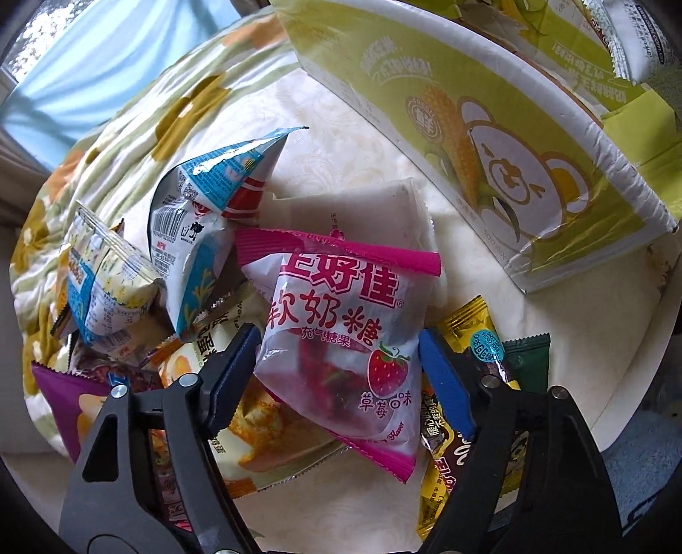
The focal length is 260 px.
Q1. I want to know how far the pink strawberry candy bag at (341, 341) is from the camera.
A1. about 0.093 m

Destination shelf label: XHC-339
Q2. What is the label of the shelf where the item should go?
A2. XHC-339

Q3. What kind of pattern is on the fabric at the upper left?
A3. It has a floral pattern with large flowers in brownish yellow and orange.

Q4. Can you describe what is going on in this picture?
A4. A black gripper with blue pads is positioned around a packet with pink ends, in the middle of a group of colourful snack packets. The packets lie on a pale surface next to an open yellow-green and white cardboard box. A floral fabric and some light blue material can be seen towards the upper left.

